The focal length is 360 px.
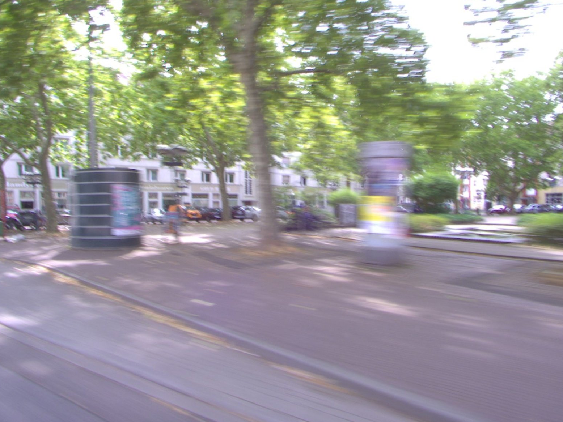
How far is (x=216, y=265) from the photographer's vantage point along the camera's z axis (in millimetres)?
9098

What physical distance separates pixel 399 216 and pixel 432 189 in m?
18.0

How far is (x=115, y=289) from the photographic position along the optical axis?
685 cm

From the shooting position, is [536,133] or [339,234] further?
[536,133]

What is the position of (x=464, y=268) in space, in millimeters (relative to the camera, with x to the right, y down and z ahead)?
(4185, 1266, 8051)

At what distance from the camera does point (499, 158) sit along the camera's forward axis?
5272 cm

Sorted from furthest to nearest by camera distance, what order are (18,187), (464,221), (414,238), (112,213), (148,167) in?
1. (148,167)
2. (18,187)
3. (464,221)
4. (414,238)
5. (112,213)

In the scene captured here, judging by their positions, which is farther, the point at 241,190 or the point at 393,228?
the point at 241,190

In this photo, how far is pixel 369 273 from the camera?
7.75 meters

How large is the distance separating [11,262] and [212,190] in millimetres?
42176

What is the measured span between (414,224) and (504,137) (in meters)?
35.3

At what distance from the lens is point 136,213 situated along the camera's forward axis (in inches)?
504

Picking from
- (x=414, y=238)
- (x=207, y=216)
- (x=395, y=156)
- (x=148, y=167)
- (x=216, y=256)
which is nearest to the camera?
(x=395, y=156)

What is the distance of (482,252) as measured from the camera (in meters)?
10.2

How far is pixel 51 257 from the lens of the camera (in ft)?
37.9

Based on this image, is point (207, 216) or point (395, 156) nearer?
point (395, 156)

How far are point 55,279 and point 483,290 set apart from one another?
364 inches

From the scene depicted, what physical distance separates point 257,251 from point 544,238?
8504mm

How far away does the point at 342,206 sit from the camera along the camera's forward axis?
20864 mm

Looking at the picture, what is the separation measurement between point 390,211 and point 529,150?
4335 cm

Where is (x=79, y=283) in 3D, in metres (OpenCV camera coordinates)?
(-4.51, 1.55, 7.94)

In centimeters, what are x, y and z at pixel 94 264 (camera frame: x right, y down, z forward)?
(-510, 140, 974)

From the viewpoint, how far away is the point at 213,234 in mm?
18020
